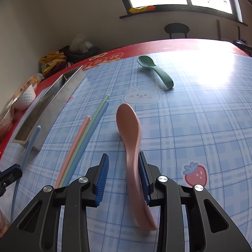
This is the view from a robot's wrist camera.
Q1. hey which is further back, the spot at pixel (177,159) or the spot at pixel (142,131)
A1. The spot at pixel (142,131)

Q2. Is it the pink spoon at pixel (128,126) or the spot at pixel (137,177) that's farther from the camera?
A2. The pink spoon at pixel (128,126)

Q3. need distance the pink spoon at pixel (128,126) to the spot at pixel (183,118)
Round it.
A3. Roughly 7 cm

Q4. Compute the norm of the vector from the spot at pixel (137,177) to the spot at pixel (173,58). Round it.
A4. Roughly 31 cm

